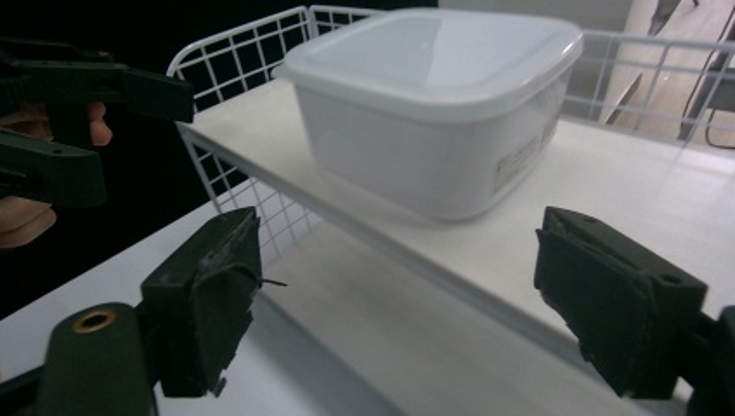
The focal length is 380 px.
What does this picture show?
A white plastic container with a lid sits on a white shelf beside a white wire rack, with dark gripper jaws in the foreground and another gripper and part of a hand at the left.
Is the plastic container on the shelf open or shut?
Shut
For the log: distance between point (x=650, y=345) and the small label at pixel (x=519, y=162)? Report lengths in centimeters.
~11.7 cm
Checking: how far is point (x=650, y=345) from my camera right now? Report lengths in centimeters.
It's 6.5 cm away.
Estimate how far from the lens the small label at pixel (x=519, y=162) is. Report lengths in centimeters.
17.1 cm or so.
